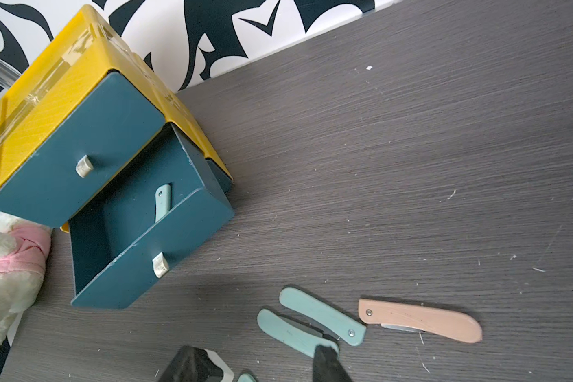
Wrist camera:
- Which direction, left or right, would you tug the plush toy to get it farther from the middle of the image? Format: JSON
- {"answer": "left"}
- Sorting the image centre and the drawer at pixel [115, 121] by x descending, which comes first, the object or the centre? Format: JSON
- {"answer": "the centre"}
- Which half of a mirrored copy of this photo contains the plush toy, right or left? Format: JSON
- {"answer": "right"}
